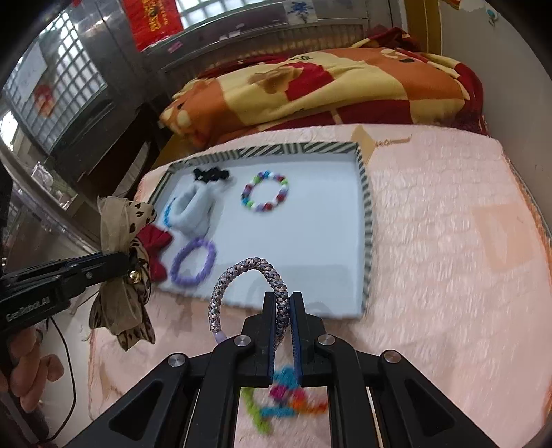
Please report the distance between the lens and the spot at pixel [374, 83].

233 mm.

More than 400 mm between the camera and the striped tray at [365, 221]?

Nope.

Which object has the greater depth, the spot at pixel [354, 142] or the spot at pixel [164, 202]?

The spot at pixel [164, 202].

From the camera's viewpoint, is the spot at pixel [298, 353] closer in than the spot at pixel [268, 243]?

Yep.

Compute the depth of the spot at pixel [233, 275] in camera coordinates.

138 mm.

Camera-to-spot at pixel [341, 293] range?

200 mm.

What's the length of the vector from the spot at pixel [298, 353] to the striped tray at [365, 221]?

170 mm.

